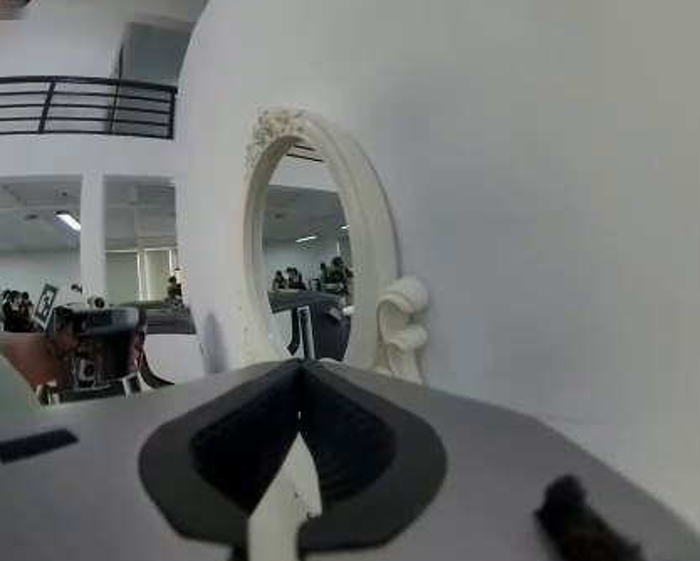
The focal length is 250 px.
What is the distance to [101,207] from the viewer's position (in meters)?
1.674

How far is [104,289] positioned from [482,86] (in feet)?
9.600

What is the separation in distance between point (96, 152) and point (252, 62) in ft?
8.348

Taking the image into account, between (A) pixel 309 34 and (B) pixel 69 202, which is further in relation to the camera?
(B) pixel 69 202

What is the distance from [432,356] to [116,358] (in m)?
0.409

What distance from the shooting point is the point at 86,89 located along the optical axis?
1.415 m

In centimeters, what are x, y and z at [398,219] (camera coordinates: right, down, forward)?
(6.6, -7.9, 32.9)

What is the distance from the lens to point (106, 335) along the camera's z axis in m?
0.226

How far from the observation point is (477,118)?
0.769ft

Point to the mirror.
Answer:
(313,262)

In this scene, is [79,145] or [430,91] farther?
[79,145]

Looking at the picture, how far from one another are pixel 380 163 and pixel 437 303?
0.655 ft

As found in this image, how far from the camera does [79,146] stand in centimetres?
141.7

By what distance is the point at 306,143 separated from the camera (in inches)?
17.37

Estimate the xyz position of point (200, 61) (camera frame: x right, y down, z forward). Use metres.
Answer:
(-0.968, -1.479, 1.120)

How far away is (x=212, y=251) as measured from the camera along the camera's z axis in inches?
40.68

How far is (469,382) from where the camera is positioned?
0.294m

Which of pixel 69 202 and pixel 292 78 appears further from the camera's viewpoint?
pixel 69 202
